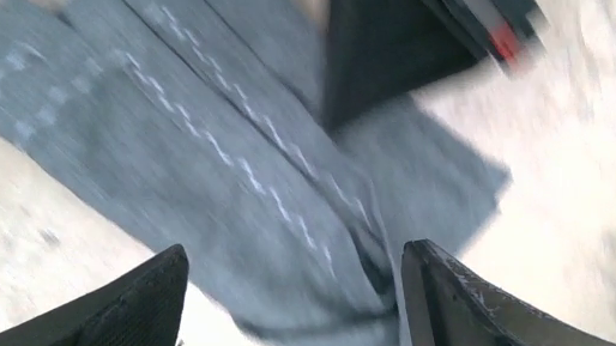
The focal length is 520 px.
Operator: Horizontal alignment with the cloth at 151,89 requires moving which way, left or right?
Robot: Pretty sure it's left.
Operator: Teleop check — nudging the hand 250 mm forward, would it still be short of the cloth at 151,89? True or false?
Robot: False.
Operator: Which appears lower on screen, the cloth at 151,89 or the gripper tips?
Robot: In the shot, the gripper tips appear lower than the cloth at 151,89.
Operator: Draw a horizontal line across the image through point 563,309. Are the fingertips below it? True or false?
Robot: False.
